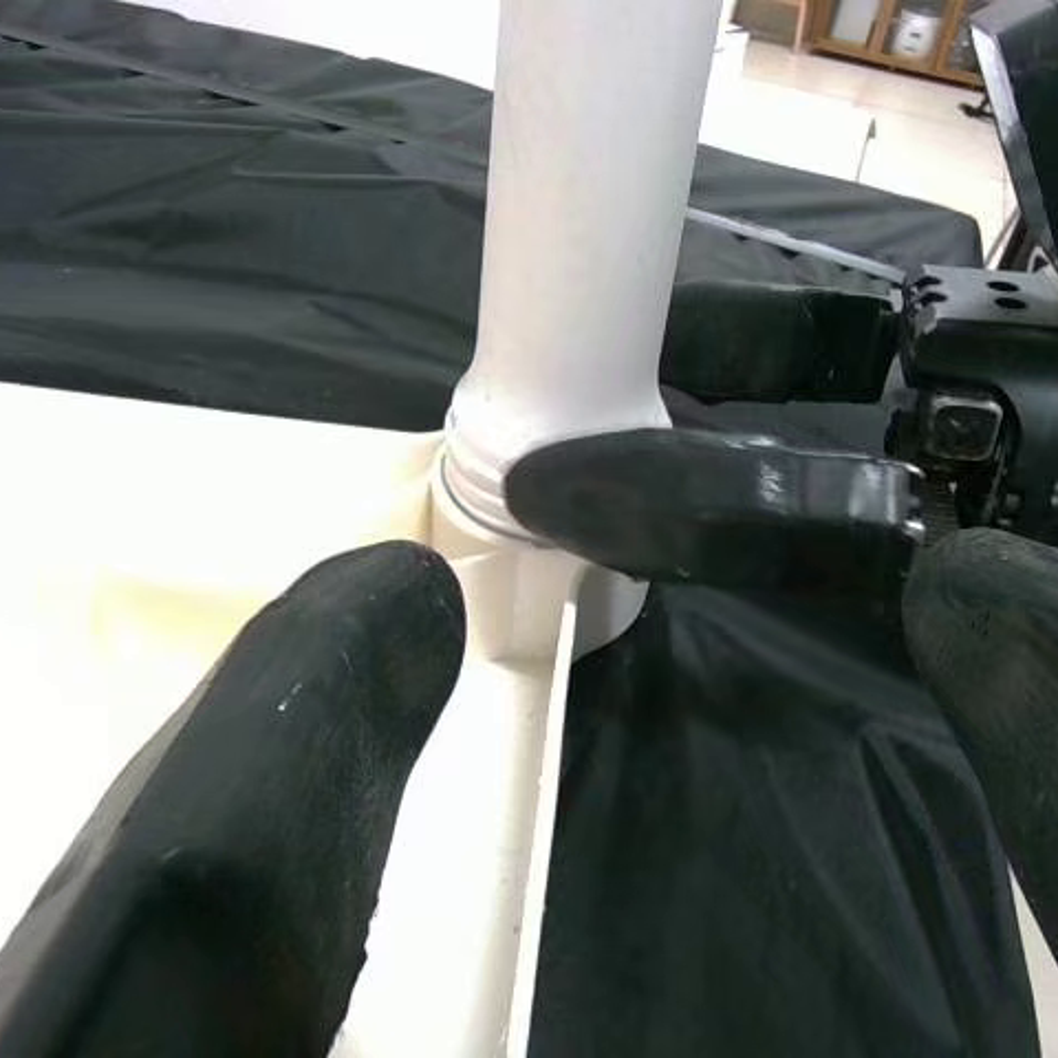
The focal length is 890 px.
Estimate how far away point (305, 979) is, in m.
0.06
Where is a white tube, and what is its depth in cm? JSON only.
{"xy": [598, 89], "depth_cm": 14.5}
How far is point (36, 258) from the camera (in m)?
0.30
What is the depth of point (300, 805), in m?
0.06
